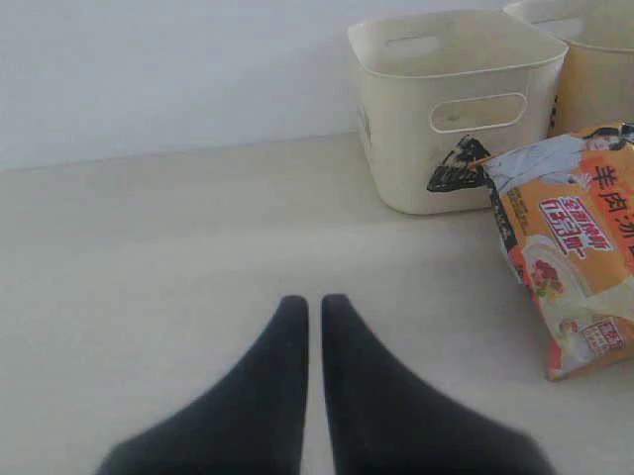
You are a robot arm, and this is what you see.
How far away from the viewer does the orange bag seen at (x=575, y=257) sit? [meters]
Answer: 0.286m
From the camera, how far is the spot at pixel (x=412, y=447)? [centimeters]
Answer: 5.1cm
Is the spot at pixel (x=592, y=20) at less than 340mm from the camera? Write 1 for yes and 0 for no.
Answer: 0
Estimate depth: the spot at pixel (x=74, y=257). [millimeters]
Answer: 493mm
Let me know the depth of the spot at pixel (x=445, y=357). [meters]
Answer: 0.338m
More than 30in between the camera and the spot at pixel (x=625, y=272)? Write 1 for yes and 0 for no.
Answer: 0
